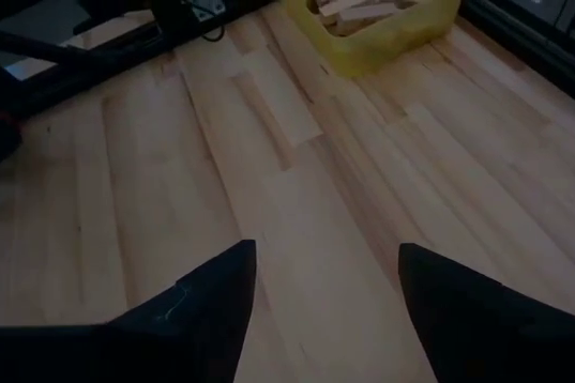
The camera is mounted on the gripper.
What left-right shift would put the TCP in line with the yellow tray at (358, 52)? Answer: right by 6.1 centimetres
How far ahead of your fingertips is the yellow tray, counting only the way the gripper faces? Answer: about 36.3 centimetres
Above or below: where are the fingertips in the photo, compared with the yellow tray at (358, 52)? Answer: below
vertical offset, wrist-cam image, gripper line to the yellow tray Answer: up by 6.8 centimetres
